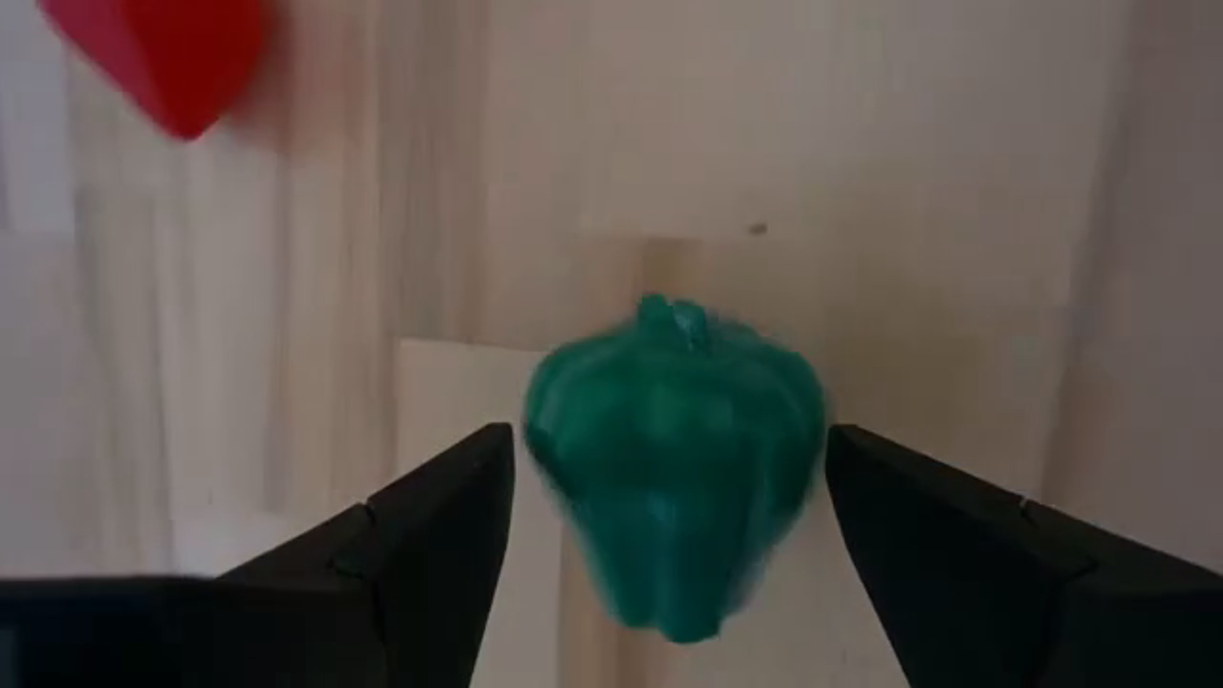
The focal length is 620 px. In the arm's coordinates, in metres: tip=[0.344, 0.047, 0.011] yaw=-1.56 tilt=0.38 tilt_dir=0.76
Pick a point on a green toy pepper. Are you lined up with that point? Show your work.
Green toy pepper: pixel (673, 476)
Where the gripper would land: (673, 457)
Gap right in the picture ≈ 0.003 m
Gap up in the picture ≈ 0.002 m
Picture right, in the arm's axes = (cos(yaw), sin(yaw)) = (cos(-1.56), sin(-1.56)) = (0.011, -1.000)
Picture up, in the arm's axes = (-sin(yaw), cos(yaw)) = (1.000, 0.011)
Move = gap right × picture right + gap up × picture up = 0.003 × (0.011, -1.000) + 0.002 × (1.000, 0.011) = (0.002, -0.003) m
New position = tip + move = (0.344, 0.047) + (0.002, -0.003) = (0.346, 0.044) m
Length of the move = √(0.002² + (-0.003)²) = 0.004 m
Lined up (within 0.02 m)? 0.004 < 0.02, so yes
